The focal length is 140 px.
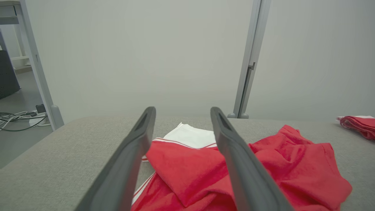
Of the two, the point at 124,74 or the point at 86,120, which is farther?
the point at 124,74

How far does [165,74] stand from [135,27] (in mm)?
237

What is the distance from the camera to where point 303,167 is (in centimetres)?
22.6

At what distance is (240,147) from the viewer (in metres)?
0.071

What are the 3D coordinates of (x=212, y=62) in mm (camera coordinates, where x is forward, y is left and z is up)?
(662, -120, 186)

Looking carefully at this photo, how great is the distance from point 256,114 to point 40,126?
149.1 cm

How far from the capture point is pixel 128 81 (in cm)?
71.8

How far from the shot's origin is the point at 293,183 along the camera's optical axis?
20.4cm

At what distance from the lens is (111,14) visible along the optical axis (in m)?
0.598

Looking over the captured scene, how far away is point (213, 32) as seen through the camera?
610 mm

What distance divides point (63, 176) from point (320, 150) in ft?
1.516

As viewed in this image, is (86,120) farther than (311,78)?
No

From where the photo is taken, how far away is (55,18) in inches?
23.97

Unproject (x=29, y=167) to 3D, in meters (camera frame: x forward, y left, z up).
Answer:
(0.260, 0.304, -0.126)

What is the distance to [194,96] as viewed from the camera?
738 millimetres

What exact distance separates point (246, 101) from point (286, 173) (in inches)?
21.87

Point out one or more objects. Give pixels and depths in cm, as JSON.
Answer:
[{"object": "garment", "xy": [205, 173], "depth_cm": 21.0}]

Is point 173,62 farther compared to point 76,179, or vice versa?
point 173,62
